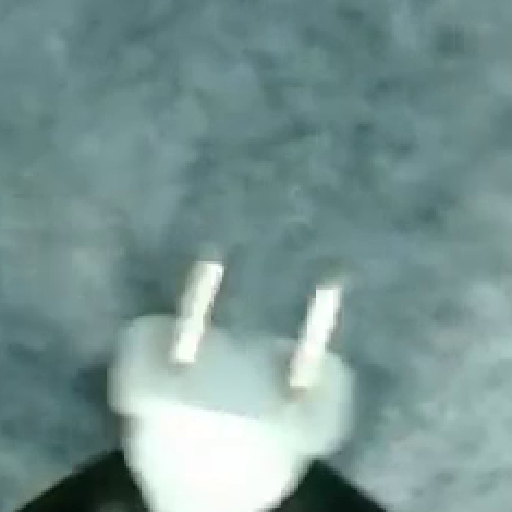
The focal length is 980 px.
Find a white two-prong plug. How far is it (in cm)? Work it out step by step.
Location: (227, 412)
Edges: (124, 450), (349, 423)
Apparent size = √((349 - 124)² + (450 - 423)²) = 227 px
True size ≈ 2.4 cm
Distance from the camera = focal length × true size / apparent size = 980 × 2.4 / 227 = 10.4 cm
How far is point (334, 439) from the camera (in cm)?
10.5
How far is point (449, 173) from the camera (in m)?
0.096
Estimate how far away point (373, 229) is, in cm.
10.0
